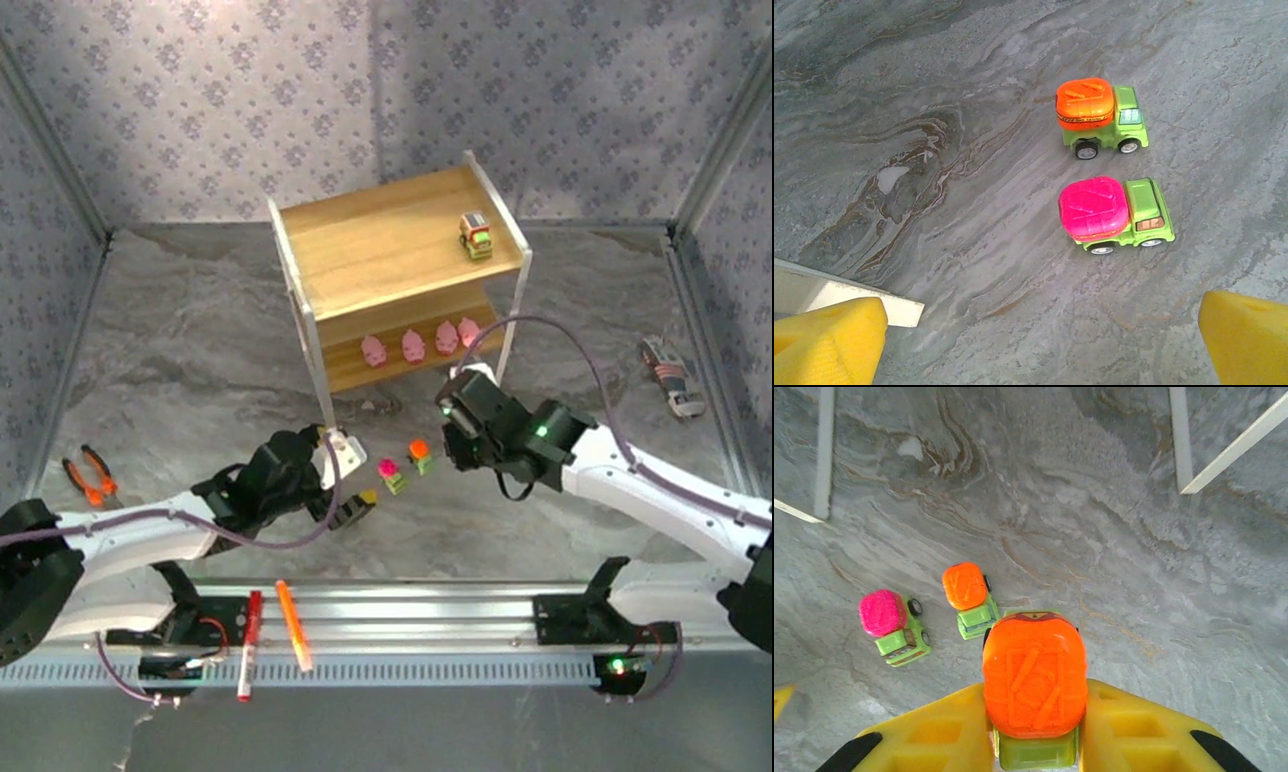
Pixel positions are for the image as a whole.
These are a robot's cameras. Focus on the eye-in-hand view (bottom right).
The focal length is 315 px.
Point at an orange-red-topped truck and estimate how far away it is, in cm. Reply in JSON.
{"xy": [1034, 680], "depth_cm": 7.1}
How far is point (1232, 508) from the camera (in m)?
0.231
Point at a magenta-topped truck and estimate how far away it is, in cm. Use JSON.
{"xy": [893, 625], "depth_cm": 20.1}
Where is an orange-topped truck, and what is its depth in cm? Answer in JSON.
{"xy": [970, 597], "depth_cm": 19.7}
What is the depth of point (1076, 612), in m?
0.228
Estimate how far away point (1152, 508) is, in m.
0.234
